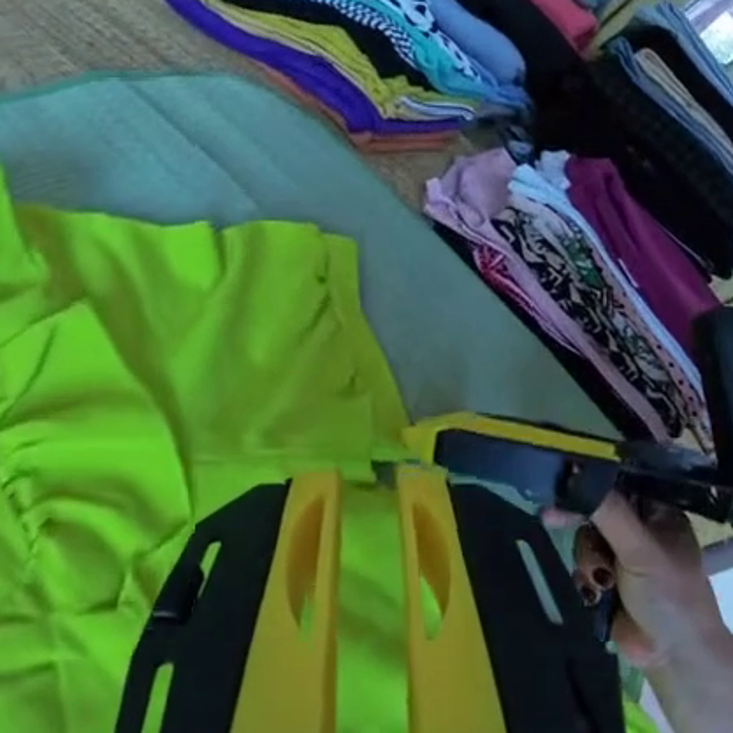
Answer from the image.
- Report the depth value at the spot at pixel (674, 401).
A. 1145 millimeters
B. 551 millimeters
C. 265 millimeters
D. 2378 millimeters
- B
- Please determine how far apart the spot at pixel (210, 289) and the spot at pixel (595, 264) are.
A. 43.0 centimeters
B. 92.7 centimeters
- A
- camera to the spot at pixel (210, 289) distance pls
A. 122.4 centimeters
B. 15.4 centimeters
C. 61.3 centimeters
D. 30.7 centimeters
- D
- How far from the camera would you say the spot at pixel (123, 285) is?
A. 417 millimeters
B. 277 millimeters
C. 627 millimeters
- B
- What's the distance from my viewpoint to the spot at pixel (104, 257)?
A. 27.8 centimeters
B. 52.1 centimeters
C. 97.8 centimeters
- A
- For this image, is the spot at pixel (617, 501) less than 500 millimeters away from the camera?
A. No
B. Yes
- B
